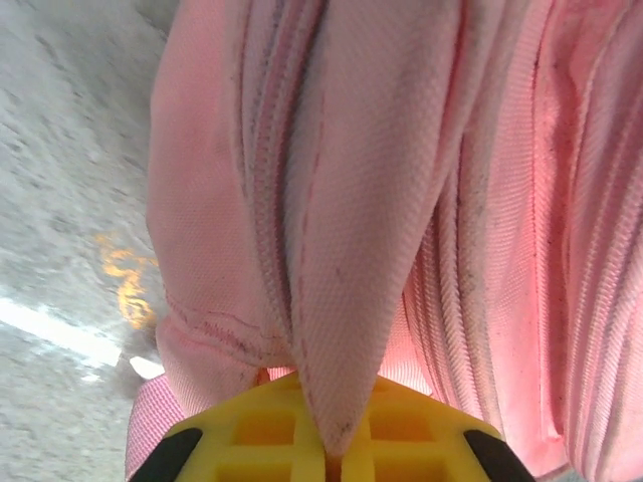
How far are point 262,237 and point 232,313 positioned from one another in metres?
0.033

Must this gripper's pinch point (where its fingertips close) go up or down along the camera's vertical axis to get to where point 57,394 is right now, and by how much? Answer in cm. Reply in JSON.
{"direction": "down", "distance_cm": 2.5}

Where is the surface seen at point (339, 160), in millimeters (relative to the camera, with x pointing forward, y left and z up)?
(64, -2, 13)

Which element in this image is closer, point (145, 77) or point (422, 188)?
point (422, 188)

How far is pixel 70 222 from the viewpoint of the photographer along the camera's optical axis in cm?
13.6

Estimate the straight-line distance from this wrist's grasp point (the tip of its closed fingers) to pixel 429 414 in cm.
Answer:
3.0

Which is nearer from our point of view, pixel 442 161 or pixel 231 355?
pixel 442 161

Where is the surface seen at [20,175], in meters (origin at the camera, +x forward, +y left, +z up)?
(0.124, 0.097, 0.021)

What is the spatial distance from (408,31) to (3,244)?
0.141m

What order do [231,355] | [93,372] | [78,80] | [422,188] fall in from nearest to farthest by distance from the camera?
1. [422,188]
2. [231,355]
3. [78,80]
4. [93,372]

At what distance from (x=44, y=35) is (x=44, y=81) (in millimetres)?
13

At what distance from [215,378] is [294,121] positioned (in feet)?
0.224

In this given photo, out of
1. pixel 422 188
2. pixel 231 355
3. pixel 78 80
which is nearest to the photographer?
pixel 422 188

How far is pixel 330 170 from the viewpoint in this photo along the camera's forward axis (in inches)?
2.54

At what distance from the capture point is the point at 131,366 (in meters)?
0.165

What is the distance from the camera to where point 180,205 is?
101 mm

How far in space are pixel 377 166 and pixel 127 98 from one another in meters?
0.109

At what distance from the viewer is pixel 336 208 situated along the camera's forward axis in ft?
0.209

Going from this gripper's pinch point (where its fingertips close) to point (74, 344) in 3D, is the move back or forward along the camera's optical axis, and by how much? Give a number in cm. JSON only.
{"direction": "forward", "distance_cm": 5.8}

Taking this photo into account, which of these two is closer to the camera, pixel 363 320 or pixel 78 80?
pixel 363 320

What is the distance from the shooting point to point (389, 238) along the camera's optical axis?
0.201ft

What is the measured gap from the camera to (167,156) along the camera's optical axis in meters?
0.104

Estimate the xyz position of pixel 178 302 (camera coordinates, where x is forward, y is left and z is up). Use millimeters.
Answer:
(105, 40, -16)

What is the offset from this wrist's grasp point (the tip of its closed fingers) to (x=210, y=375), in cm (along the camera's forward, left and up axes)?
(0.8, 3.1, 0.1)

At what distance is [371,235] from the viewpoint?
0.062m

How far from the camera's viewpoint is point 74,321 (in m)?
0.148

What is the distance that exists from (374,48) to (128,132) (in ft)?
0.350
